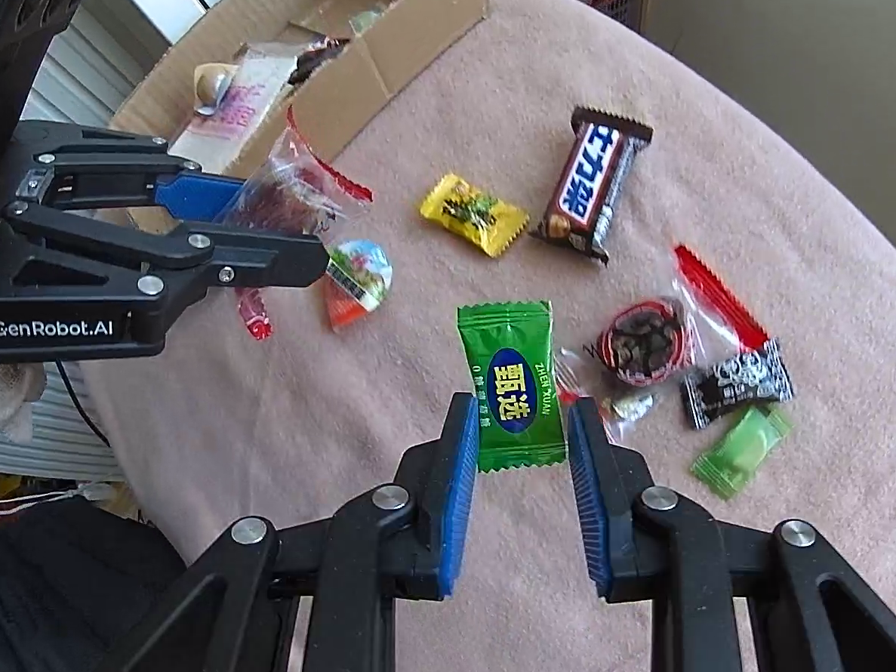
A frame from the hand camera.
Operator: Seen from the camera, which is farther off, the pale green candy at pixel (740, 449) or the small orange-and-blue snack pouch at pixel (356, 280)?
Robot: small orange-and-blue snack pouch
Operator: To grasp the yellow candy at pixel (472, 212), what opening width is needed, in metres? Number only.
Robot: 0.026
Operator: Which is closest to the camera between the black candy at pixel (737, 384) and the yellow candy at pixel (472, 212)?
Robot: black candy
Operator: What distance separates the small orange-and-blue snack pouch at pixel (356, 280) from the black candy at pixel (737, 384), in metres? Number only.
Robot: 0.174
